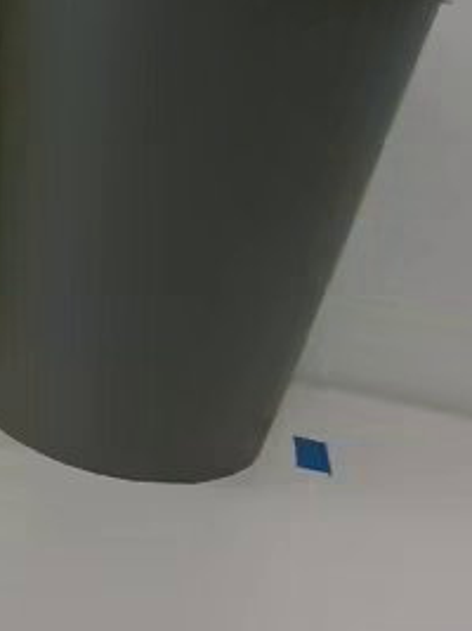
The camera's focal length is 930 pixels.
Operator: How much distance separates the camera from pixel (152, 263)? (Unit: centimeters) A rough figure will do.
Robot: 39 cm
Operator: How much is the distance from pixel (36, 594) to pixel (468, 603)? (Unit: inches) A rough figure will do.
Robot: 8 in
